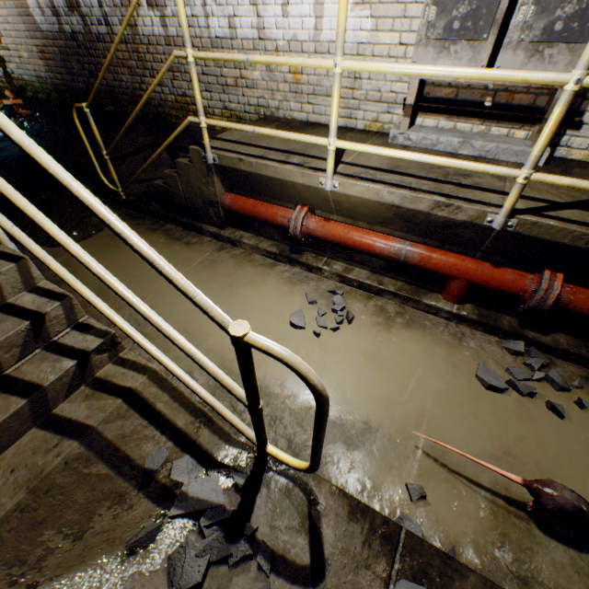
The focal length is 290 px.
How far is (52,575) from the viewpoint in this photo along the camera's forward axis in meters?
1.18

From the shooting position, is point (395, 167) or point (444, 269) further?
point (395, 167)

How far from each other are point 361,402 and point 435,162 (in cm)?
168

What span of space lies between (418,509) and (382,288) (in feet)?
5.44

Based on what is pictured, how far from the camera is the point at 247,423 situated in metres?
1.93

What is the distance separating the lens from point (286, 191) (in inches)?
110

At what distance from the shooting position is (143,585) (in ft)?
4.03

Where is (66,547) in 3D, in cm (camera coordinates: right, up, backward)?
(-95, -106, -123)

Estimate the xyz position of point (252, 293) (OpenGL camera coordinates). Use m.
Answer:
(-0.40, 0.01, -2.83)

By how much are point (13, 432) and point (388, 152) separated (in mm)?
2609

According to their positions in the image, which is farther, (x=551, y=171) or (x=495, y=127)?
(x=495, y=127)

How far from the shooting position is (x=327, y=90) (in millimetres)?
3270

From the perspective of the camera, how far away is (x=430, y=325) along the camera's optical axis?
254 cm

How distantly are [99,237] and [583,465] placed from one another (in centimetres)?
474

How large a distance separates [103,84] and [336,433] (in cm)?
626

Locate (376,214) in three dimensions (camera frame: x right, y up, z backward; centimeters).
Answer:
(70, 68, -251)

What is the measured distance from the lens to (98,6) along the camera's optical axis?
13.2 ft

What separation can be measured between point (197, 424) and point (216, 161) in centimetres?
233

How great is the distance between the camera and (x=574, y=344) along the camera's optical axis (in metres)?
2.23

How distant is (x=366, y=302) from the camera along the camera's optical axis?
274 cm

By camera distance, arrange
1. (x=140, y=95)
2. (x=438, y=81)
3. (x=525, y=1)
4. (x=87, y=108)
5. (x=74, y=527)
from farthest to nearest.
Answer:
(x=140, y=95) > (x=87, y=108) > (x=438, y=81) > (x=525, y=1) > (x=74, y=527)

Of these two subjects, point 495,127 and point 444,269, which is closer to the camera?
point 444,269

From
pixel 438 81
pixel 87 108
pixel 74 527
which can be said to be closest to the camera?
pixel 74 527
